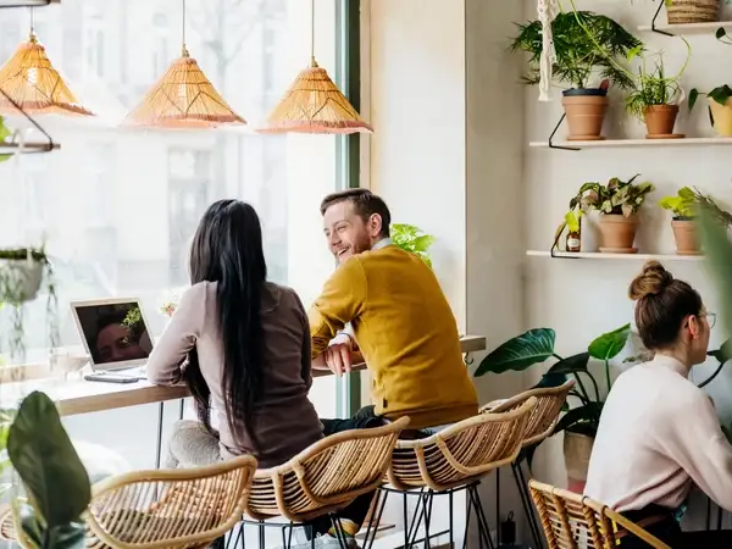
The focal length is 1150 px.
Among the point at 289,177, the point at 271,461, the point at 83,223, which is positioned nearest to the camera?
the point at 271,461

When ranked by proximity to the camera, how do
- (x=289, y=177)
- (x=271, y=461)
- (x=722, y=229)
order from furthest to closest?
(x=289, y=177) > (x=271, y=461) > (x=722, y=229)

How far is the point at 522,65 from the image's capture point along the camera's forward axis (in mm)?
4630

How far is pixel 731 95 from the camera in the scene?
13.4 ft

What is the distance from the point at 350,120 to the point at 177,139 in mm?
587

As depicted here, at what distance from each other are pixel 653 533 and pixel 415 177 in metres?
2.01

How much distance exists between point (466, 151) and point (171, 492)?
2.32 m

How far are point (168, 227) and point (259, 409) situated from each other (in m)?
1.08

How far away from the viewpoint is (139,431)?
3.76 metres

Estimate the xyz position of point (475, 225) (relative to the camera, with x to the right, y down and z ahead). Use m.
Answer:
(0.42, -0.19, 4.44)

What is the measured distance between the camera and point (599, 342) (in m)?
4.20

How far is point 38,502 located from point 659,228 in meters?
3.60

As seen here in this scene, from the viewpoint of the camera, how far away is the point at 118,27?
12.0 feet

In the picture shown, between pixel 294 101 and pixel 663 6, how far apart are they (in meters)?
1.51

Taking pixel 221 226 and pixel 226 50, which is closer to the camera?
pixel 221 226

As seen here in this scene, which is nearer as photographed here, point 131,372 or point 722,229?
point 722,229

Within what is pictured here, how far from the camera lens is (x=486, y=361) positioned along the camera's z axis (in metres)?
4.34

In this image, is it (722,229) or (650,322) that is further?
(650,322)

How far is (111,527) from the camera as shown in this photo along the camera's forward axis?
7.80 ft

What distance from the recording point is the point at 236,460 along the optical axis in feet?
8.15

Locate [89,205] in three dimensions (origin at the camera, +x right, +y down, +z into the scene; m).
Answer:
(-0.86, -0.21, 3.57)

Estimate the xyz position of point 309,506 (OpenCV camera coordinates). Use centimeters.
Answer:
(-14, 57, 281)

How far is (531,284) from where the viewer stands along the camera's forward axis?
473cm
